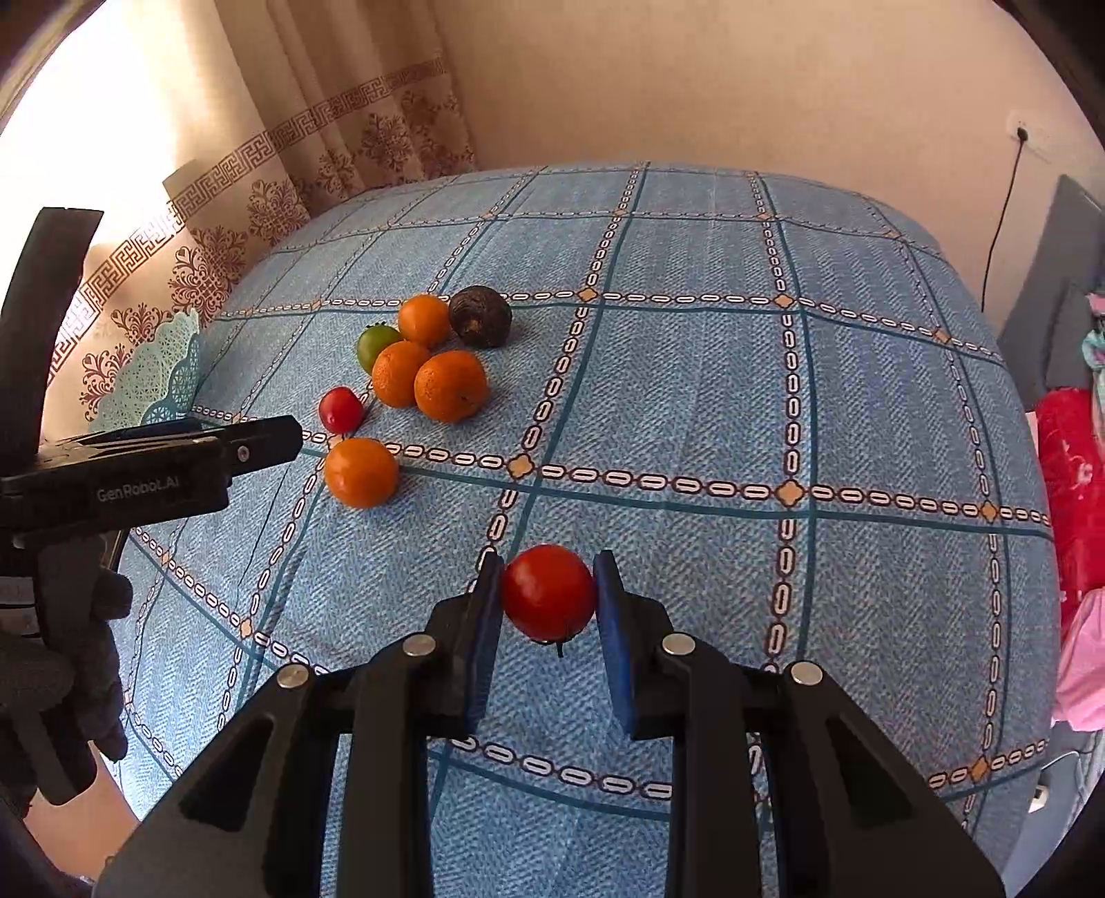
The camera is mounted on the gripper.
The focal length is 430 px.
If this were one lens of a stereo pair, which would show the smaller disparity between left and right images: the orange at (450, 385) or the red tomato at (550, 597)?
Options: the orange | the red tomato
the orange
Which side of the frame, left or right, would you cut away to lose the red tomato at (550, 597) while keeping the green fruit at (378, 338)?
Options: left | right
right
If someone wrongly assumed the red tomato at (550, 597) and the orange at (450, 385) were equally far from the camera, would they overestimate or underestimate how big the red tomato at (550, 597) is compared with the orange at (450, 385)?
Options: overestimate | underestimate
overestimate
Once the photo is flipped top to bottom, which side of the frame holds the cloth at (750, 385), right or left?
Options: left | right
right
